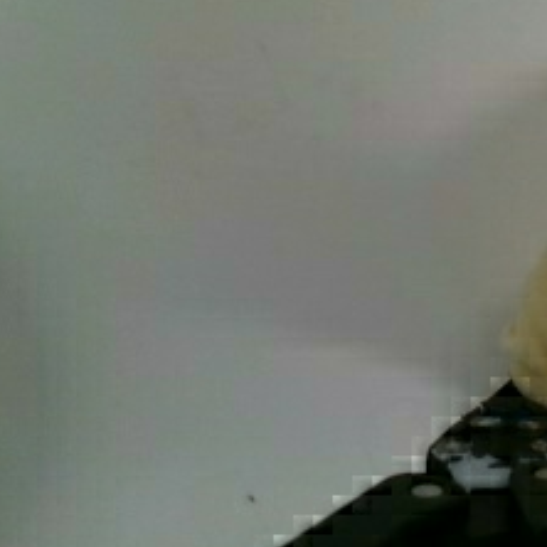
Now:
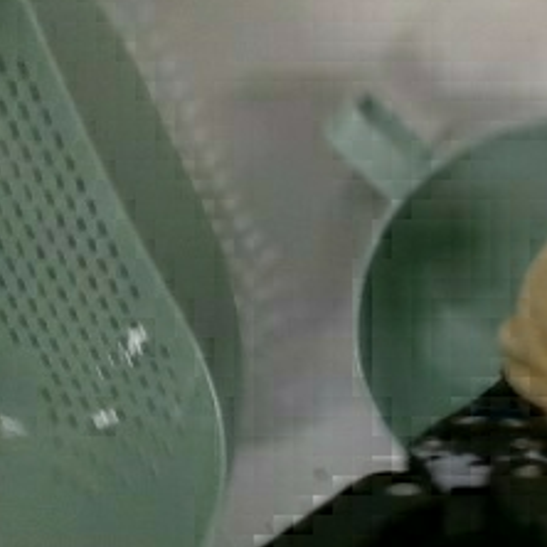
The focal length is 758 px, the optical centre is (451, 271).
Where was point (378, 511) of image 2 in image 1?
on the gripper
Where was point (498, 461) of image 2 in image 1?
on the gripper
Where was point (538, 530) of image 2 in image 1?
on the gripper
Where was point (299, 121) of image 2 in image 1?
out of view
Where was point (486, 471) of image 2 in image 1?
on the gripper
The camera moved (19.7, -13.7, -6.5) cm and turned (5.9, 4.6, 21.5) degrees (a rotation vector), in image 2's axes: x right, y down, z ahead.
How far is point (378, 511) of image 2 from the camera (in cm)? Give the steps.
In image 1: it moves with the camera, so can't triangulate
Estimated depth ≈ 10.1 cm
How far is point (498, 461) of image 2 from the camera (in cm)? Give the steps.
In image 1: it moves with the camera, so can't triangulate
Estimated depth ≈ 11.6 cm
